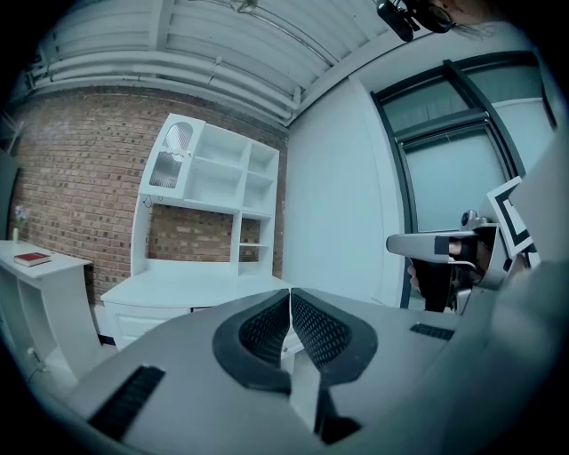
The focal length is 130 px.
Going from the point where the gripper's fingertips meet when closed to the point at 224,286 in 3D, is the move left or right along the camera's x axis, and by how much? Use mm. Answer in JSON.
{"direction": "left", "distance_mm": 362}

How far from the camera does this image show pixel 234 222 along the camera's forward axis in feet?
3.505

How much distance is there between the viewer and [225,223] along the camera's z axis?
1.151 metres

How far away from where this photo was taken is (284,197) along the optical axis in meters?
1.570

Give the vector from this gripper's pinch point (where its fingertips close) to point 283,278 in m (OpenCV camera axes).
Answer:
(-0.038, 0.534, 1.339)

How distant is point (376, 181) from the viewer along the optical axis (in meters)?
0.741

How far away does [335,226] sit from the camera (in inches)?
38.46

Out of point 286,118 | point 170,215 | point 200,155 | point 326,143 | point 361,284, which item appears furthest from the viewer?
point 286,118

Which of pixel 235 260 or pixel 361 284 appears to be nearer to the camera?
pixel 361 284

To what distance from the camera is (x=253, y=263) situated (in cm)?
120.4

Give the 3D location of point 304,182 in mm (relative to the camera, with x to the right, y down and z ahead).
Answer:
(190, -447, 1319)

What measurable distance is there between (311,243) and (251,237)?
58.2cm

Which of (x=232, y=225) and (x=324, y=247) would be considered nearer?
(x=324, y=247)

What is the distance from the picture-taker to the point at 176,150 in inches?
26.26

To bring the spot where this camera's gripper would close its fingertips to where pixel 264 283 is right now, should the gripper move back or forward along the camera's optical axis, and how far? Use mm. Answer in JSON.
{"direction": "forward", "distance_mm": 722}

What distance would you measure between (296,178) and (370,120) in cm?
89.3

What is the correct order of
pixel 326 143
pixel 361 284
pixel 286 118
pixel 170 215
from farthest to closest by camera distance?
pixel 286 118 → pixel 326 143 → pixel 170 215 → pixel 361 284

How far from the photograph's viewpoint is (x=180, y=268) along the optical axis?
0.842 metres

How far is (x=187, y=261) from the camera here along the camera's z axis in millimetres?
884

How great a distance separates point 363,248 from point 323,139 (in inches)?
41.81

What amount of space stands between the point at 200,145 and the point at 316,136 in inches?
43.61

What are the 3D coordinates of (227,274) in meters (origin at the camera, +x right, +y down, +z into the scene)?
(-0.461, 0.376, 0.973)

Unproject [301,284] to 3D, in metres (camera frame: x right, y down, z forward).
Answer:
(0.151, 0.552, 1.201)

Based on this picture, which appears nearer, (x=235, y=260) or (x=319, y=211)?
(x=235, y=260)

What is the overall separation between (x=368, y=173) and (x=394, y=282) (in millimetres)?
694

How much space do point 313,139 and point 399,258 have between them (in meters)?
1.314

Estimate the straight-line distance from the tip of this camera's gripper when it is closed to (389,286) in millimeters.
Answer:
811
